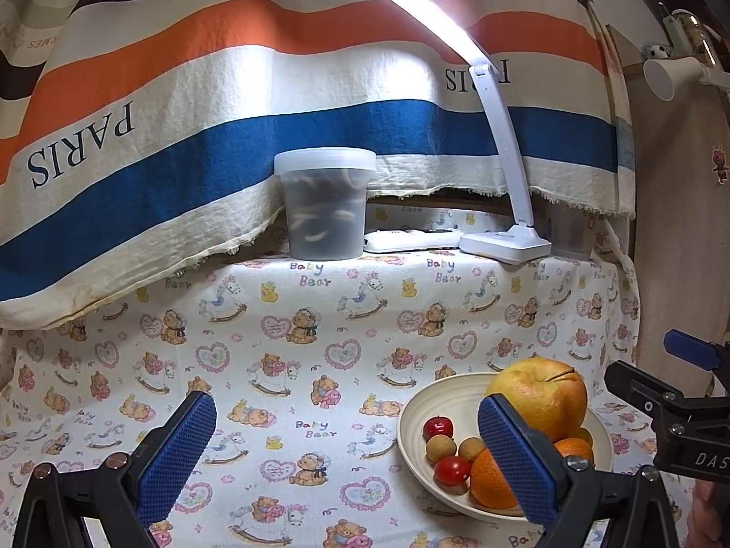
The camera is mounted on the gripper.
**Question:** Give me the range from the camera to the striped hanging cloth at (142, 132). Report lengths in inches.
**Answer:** Around 8 in.

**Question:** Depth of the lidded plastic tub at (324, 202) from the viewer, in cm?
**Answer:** Around 28 cm.

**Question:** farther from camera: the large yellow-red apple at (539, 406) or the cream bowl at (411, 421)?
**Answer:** It's the cream bowl.

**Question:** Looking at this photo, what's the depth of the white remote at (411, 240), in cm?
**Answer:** It's about 34 cm away.

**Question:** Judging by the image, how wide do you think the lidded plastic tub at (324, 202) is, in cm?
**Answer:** About 8 cm, judging by the image.

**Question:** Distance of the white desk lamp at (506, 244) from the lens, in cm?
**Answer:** It's about 30 cm away.

